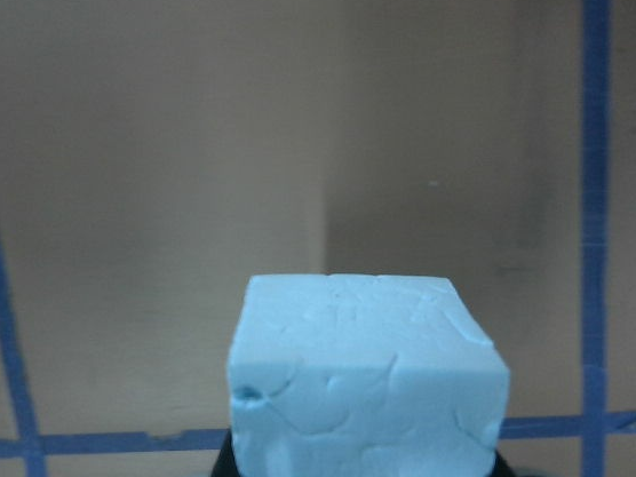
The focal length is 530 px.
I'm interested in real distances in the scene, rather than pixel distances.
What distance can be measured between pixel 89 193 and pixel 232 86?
0.237 feet

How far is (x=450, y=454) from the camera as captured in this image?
119 millimetres

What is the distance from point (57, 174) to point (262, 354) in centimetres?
14.1

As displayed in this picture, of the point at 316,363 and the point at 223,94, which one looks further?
the point at 223,94

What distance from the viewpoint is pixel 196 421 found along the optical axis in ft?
0.743

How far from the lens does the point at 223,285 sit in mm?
216

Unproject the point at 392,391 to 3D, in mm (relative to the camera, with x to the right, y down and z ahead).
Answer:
(17, 34, 117)

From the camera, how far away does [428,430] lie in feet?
0.388

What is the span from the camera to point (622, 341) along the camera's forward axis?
21.3 centimetres

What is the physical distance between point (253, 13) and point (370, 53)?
46 millimetres

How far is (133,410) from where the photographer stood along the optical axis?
0.227 metres

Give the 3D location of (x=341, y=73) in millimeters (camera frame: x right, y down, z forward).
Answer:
(9, -62, 201)

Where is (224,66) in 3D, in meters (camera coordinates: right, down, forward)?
(-0.035, -0.065, 0.203)

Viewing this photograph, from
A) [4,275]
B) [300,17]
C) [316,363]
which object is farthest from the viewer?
[4,275]

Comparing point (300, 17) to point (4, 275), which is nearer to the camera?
point (300, 17)

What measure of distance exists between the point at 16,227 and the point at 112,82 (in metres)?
0.072

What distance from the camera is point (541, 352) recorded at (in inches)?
8.46

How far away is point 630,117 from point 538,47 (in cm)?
4.3

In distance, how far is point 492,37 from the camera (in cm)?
19.6

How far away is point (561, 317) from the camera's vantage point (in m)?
0.212

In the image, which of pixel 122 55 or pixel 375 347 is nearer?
pixel 375 347

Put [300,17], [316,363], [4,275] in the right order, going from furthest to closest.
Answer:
[4,275] > [300,17] > [316,363]

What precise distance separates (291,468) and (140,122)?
0.478 ft
